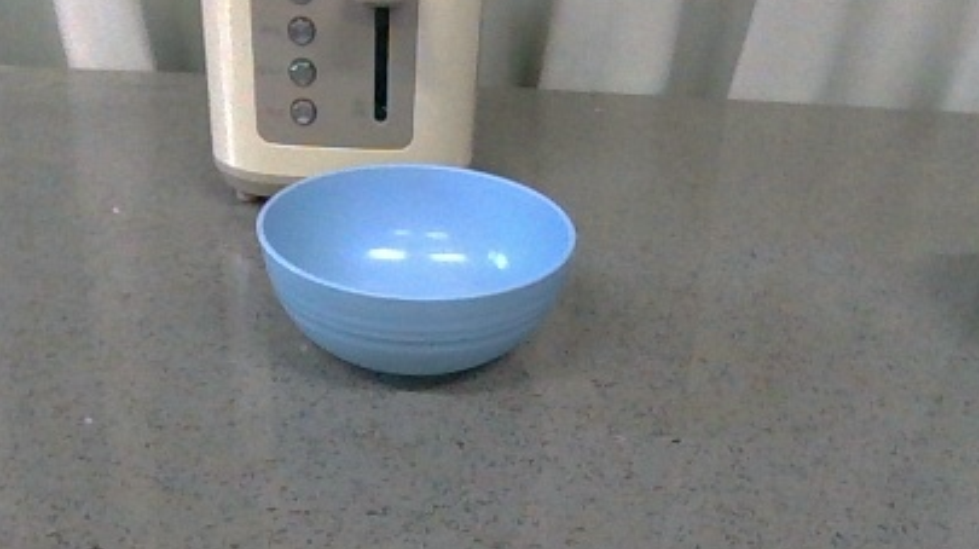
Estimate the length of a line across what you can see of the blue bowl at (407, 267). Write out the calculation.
Physical span ≈ 11.5 cm
Edges: (267, 269), (566, 269)
Apparent span = 566 − 267 = 299 px
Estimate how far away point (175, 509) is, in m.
0.330
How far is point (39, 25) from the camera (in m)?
0.791
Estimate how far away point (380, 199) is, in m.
0.458
